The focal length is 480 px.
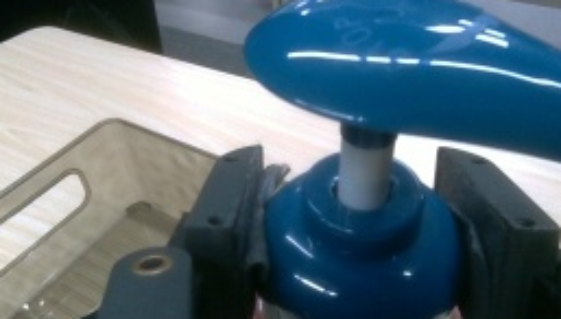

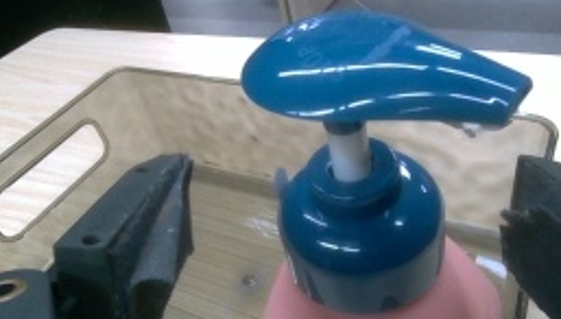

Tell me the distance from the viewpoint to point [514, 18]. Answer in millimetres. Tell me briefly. Maybe 1560mm.
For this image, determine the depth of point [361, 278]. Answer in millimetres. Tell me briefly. 96mm, roughly.
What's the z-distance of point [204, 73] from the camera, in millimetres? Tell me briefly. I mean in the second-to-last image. Roughly 493mm.
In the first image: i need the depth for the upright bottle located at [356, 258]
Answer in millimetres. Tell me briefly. The depth is 72mm.
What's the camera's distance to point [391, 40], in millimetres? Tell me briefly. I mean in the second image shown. 72mm.
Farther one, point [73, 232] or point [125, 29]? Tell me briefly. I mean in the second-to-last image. Point [125, 29].
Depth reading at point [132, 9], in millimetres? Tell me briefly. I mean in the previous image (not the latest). I'd estimate 1368mm.
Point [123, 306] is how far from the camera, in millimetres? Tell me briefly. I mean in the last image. It's 71mm away.
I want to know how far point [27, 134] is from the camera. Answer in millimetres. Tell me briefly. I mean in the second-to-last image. 429mm or so.
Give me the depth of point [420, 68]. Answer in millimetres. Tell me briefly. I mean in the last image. It's about 67mm away.
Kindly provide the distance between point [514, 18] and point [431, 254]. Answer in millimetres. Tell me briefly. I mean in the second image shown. About 1723mm apart.
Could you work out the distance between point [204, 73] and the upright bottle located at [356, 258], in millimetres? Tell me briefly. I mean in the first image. 443mm
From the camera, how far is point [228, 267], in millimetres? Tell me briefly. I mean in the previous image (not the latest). 72mm from the camera.
